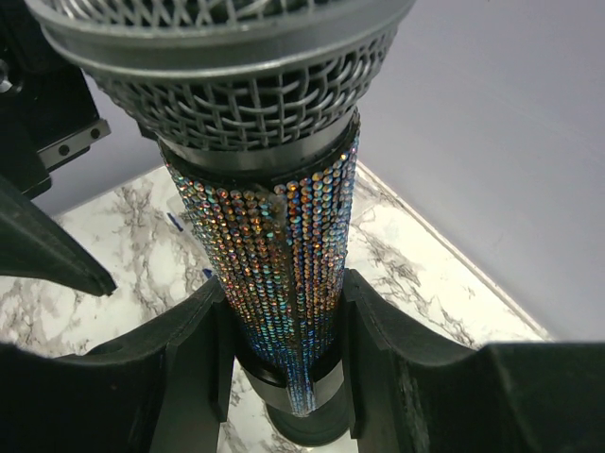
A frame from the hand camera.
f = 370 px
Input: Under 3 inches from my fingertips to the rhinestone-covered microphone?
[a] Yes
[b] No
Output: [b]
